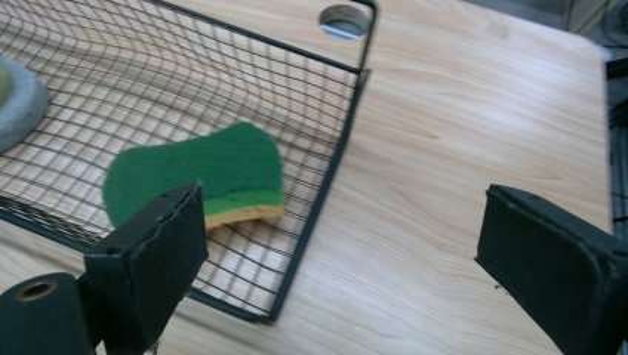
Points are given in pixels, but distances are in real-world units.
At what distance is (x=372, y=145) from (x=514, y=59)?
0.177m

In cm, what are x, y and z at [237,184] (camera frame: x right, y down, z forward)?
(-4.2, 0.4, 17.7)

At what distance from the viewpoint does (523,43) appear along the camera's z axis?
0.314m

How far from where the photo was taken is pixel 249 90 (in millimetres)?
268

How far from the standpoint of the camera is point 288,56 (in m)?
0.287

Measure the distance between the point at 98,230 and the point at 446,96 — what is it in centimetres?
28.5

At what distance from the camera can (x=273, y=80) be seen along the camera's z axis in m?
0.273

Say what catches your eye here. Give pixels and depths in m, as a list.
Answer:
- green sponge (200, 173): 0.183 m

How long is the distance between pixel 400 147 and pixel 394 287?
0.107 meters

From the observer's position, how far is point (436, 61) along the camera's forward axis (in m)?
0.297

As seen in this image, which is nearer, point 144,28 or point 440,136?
point 440,136

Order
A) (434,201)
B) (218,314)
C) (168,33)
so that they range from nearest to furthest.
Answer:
(218,314) → (434,201) → (168,33)

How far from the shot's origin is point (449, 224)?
22.7 cm

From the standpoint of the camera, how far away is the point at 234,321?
19.2 centimetres

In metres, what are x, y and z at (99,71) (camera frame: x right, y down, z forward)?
(-0.179, -0.088, 0.268)

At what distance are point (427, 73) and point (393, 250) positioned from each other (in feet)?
0.551

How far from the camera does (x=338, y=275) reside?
207 millimetres

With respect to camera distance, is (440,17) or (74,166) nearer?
(74,166)
